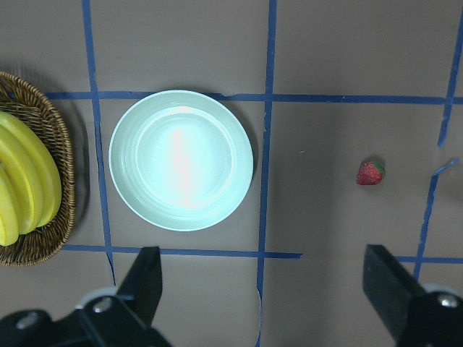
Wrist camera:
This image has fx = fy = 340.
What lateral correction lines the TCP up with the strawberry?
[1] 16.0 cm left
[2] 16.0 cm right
[2] 16.0 cm right
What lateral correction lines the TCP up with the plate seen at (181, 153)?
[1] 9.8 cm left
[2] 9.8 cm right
[1] 9.8 cm left
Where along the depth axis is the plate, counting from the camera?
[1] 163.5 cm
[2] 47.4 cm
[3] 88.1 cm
[2] 47.4 cm
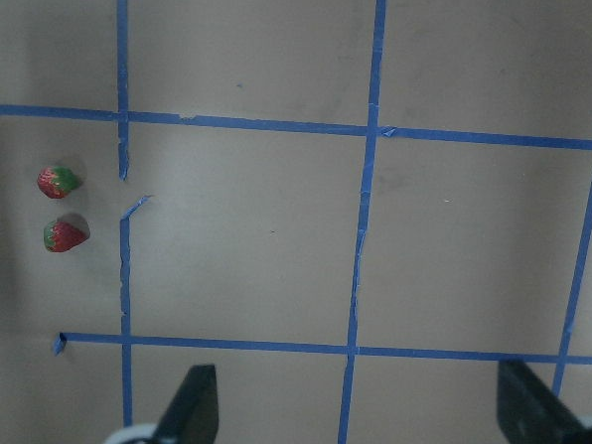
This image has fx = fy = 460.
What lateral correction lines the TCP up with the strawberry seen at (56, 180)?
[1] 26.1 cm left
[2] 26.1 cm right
[1] 26.1 cm left
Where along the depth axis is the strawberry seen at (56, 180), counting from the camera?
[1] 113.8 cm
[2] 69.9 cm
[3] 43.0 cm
[3] 43.0 cm
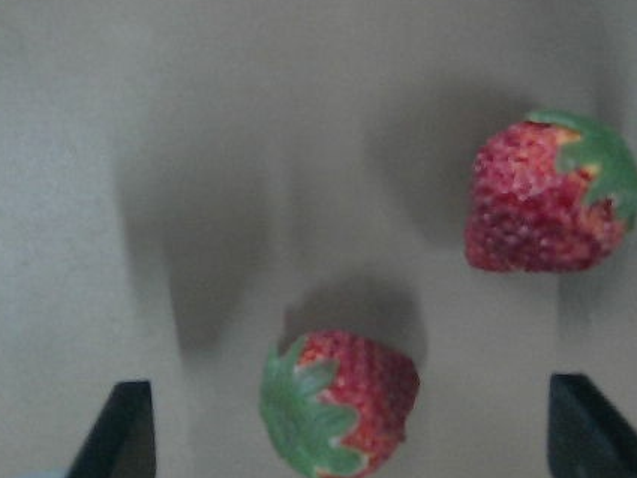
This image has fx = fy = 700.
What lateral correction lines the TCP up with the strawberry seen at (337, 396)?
0.3 cm left
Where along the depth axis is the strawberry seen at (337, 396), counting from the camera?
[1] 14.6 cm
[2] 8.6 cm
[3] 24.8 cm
[1] 14.6 cm
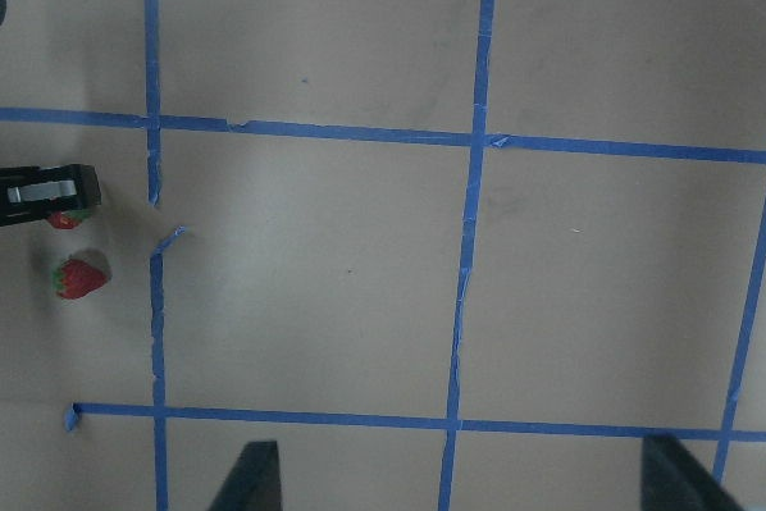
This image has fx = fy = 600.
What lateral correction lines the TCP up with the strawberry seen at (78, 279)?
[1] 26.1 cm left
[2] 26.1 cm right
[1] 26.1 cm left
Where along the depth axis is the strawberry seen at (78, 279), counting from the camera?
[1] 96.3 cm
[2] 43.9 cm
[2] 43.9 cm
